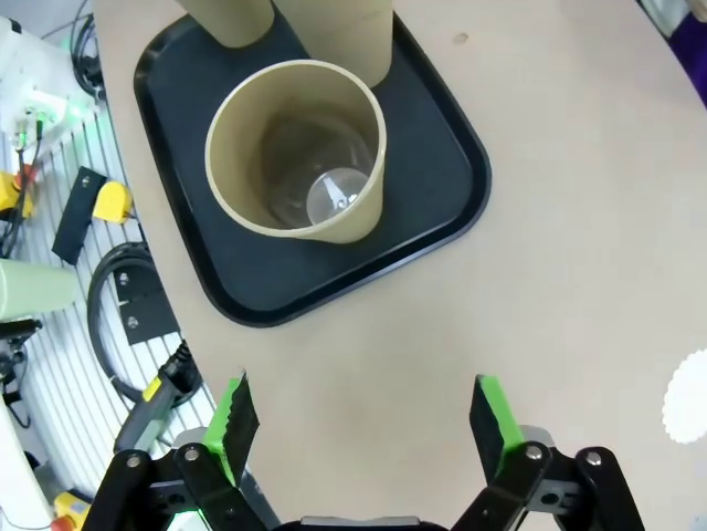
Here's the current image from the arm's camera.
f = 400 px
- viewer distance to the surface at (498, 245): 31 centimeters
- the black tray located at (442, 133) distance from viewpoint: 32 centimeters
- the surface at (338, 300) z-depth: 33 centimeters
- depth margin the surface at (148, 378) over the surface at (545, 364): 19 centimeters
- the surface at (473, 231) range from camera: 32 centimeters
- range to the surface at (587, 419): 30 centimeters
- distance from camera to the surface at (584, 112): 30 centimeters
